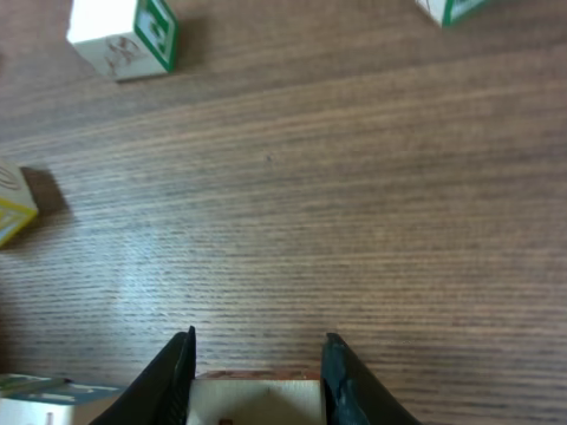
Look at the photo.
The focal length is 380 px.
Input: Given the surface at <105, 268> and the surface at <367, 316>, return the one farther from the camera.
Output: the surface at <105, 268>
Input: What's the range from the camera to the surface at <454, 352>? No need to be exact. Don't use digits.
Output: five inches
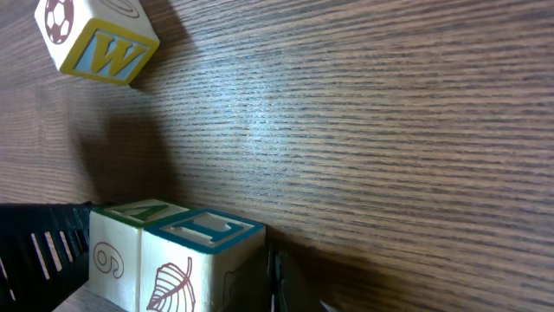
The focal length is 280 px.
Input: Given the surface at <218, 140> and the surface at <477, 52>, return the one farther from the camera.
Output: the surface at <218, 140>
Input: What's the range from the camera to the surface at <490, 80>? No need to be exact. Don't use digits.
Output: three inches
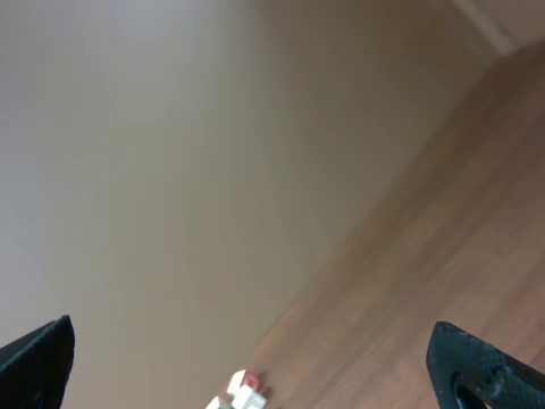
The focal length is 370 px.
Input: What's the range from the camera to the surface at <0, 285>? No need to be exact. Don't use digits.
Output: twenty-two inches
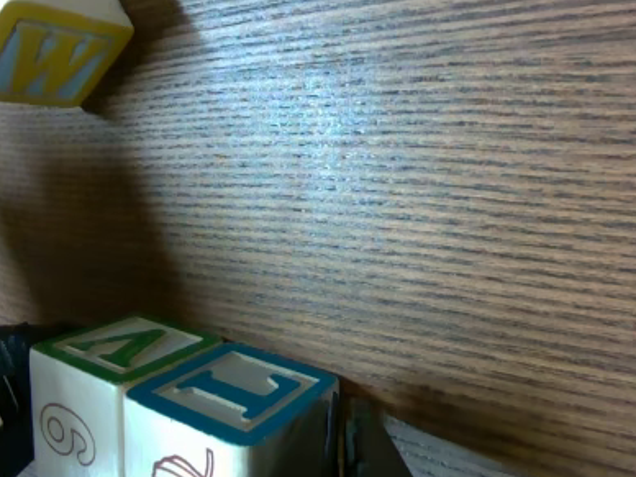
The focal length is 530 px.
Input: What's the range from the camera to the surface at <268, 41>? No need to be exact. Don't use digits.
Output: four inches
